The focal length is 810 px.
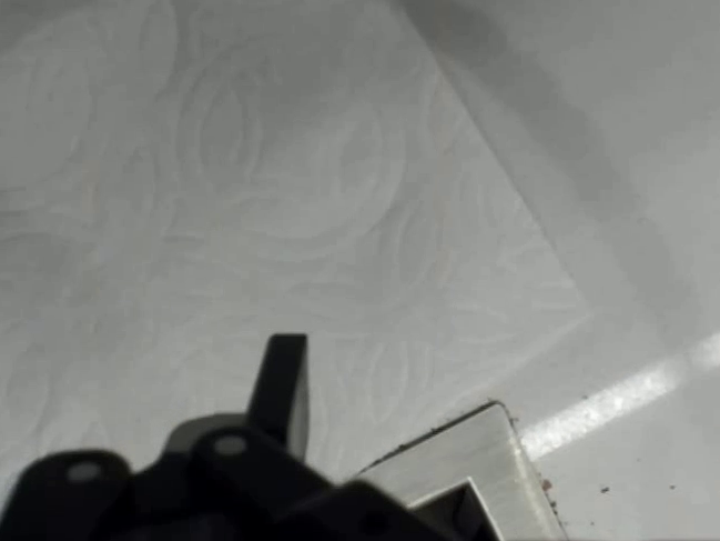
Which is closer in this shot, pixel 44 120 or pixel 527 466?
pixel 44 120

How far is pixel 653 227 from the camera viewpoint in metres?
0.217

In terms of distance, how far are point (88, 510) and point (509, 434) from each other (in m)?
0.146

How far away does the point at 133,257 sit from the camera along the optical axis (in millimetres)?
210

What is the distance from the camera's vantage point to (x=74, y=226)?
8.19 inches

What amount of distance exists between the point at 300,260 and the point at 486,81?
66mm

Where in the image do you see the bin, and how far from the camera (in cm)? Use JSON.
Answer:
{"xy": [483, 444], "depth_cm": 22.5}

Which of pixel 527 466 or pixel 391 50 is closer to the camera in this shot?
pixel 391 50

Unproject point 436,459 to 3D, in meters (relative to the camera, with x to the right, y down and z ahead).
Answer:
(0.021, 0.052, 0.225)

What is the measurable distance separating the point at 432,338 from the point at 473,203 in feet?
0.124

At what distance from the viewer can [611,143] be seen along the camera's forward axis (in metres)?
0.213

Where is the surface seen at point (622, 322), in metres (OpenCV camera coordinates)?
(0.072, 0.014, 0.222)

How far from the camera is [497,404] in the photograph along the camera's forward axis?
223 millimetres

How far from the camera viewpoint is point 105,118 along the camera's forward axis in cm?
20.4

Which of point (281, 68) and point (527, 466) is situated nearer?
point (281, 68)

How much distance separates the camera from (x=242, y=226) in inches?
8.29

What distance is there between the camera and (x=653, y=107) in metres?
0.212

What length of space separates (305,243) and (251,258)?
0.015m
